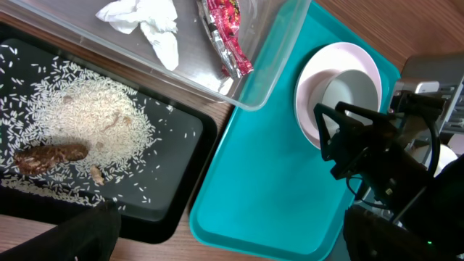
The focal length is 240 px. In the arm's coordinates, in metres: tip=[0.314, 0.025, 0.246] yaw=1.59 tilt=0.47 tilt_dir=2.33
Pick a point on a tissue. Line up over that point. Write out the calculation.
Tissue: pixel (125, 13)
Where the gripper would land: (168, 130)
Error right in the picture ≈ -0.047 m
Error up in the picture ≈ 0.135 m
Picture right, in the arm's axes = (cos(yaw), sin(yaw)) = (cos(1.59), sin(1.59)) = (-0.019, 1.000)
Picture up, in the arm's axes = (-sin(yaw), cos(yaw)) = (-1.000, -0.019)
Move = error right × picture right + error up × picture up = -0.047 × (-0.019, 1.000) + 0.135 × (-1.000, -0.019) = (-0.134, -0.050) m
Target = tip + move = (0.314, 0.025) + (-0.134, -0.050) = (0.180, -0.025) m
Length of the move = √((-0.134)² + (-0.050)²) = 0.143 m
Lined up before the move (within 0.02 m)? 0.143 ≥ 0.02, so no
